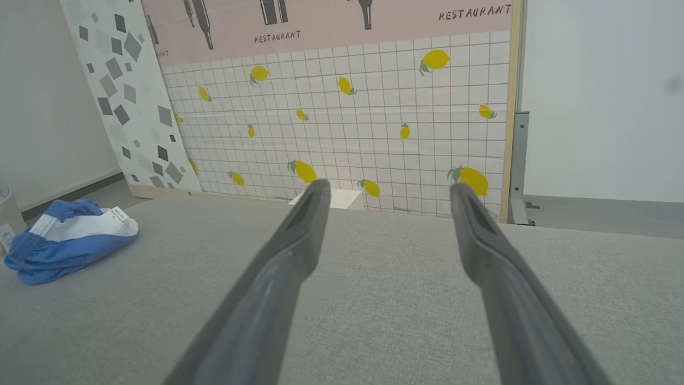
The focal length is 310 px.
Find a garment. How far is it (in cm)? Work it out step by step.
Position in the image: (68, 240)
Opposite edges: (50, 205), (83, 267)
Size in pixels = √((83 - 50)² + (267 - 205)²) = 70 px
True size ≈ 9.4 cm
Distance = focal length · true size / size in pixels = 310 · 9.4 / 70 = 41.6 cm
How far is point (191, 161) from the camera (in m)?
1.316
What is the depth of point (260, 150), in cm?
115.5
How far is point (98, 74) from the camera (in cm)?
131.2
